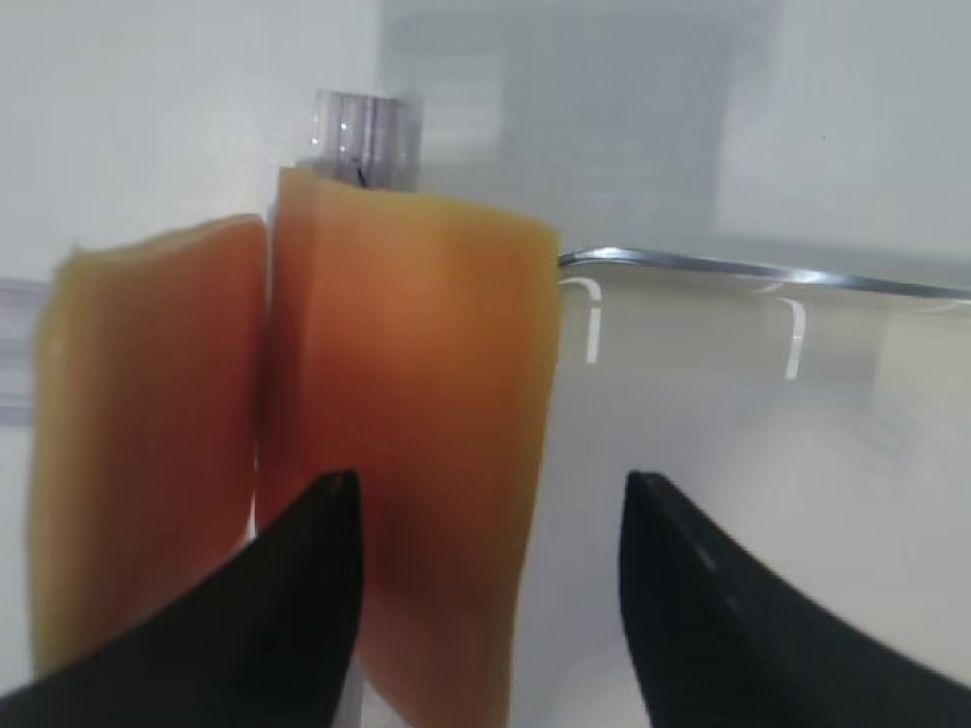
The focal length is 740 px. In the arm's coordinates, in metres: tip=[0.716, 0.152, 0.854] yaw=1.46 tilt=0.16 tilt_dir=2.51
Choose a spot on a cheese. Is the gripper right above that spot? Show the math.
Cheese: pixel (402, 440)
Spot straight below the gripper: (493, 501)
Error right in the picture ≈ -0.013 m
Error up in the picture ≈ 0.013 m
Picture right, in the arm's axes = (cos(yaw), sin(yaw)) = (cos(1.46), sin(1.46)) = (0.111, 0.994)
Picture up, in the arm's axes = (-sin(yaw), cos(yaw)) = (-0.994, 0.111)
Move = error right × picture right + error up × picture up = -0.013 × (0.111, 0.994) + 0.013 × (-0.994, 0.111) = (-0.014, -0.011) m
Target = tip + move = (0.716, 0.152) + (-0.014, -0.011) = (0.702, 0.141) m
Distance to move = √((-0.014)² + (-0.011)²) = 0.018 m
Lined up (within 0.02 m)? 0.018 < 0.02, so yes
